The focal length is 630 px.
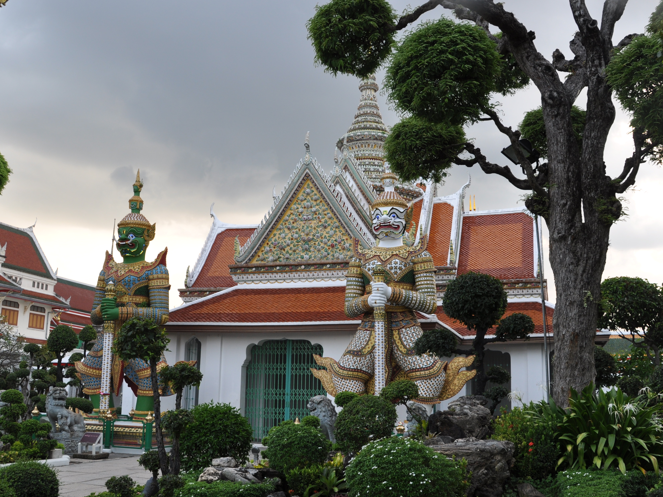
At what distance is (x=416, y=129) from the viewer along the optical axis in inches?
364

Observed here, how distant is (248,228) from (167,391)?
6711mm

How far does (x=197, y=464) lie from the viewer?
7.66 m

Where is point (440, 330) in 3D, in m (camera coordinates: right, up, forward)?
(1.80, -1.36, 10.30)

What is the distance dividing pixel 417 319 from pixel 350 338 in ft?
6.65

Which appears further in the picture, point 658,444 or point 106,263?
point 106,263

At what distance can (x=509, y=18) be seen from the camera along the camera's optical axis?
8533 mm

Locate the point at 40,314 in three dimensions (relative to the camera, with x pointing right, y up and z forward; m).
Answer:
(-13.17, -3.01, 28.75)

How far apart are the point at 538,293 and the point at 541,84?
689 cm

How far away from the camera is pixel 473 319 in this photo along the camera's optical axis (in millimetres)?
10484

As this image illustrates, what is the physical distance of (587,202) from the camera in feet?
26.6

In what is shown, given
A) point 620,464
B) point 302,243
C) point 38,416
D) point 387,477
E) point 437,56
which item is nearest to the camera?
point 387,477

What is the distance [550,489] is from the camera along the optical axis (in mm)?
6747

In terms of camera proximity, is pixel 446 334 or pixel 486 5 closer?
pixel 486 5

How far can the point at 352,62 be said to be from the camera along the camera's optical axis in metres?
9.57

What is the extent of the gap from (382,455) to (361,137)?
17127 mm

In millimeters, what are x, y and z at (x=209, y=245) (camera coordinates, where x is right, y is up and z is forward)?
(-3501, 77, 18117)

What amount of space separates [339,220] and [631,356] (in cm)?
831

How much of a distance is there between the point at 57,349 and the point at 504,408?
12738mm

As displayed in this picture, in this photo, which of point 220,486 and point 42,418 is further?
point 42,418

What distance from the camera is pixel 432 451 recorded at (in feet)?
18.9

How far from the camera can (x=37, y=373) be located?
16692mm

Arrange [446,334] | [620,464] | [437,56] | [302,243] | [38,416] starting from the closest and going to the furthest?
[620,464] < [437,56] < [446,334] < [38,416] < [302,243]
